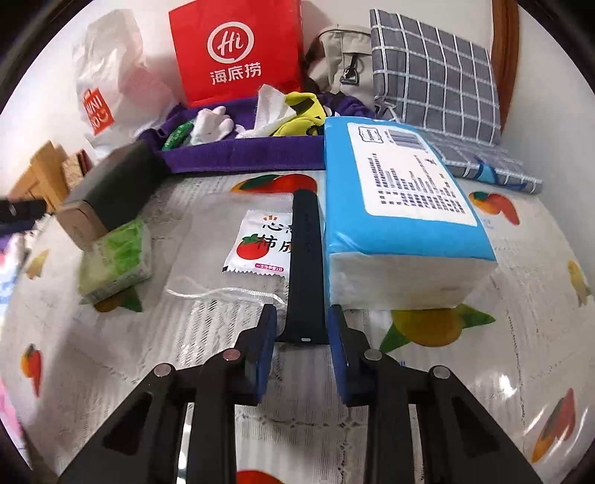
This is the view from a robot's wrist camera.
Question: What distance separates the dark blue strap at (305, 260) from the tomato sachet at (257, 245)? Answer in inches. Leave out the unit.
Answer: 1.4

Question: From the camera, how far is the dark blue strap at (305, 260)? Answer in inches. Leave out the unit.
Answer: 5.7

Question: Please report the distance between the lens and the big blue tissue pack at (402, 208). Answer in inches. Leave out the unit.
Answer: 3.9

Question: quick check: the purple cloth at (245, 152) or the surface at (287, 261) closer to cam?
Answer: surface at (287, 261)

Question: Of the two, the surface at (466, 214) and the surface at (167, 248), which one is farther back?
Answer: surface at (167, 248)

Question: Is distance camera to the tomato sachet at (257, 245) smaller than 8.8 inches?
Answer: yes

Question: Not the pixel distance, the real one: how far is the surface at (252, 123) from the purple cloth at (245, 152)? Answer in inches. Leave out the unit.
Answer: 6.3

